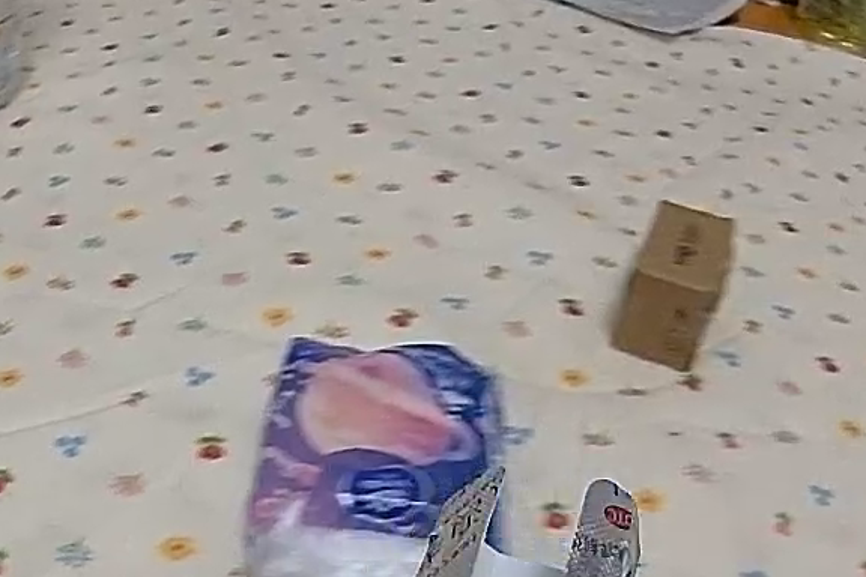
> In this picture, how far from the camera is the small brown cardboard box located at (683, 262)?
27.2 cm
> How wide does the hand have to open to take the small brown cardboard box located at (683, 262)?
2.7 cm
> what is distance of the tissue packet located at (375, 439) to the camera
21.2 cm
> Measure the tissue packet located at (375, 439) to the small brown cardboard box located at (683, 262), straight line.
11.5 cm
